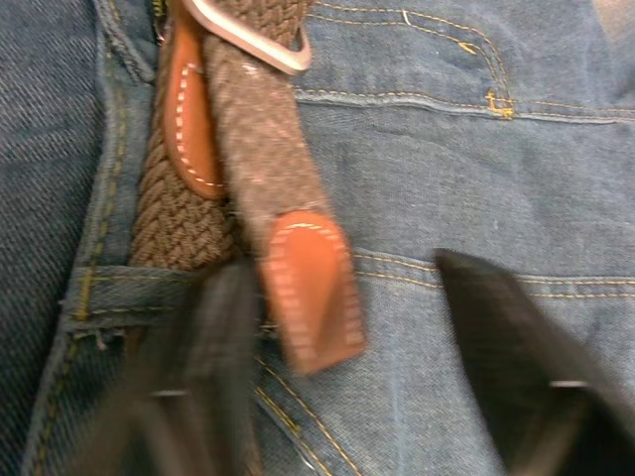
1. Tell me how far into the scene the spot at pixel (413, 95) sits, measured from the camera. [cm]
~16.0 cm
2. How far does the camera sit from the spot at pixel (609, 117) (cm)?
~22.9 cm
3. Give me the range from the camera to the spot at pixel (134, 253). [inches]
~3.7 in
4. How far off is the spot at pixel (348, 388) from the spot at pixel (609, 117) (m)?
~0.232 m
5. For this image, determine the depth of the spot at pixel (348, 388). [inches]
~4.5 in
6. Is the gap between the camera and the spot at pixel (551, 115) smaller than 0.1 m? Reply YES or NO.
NO
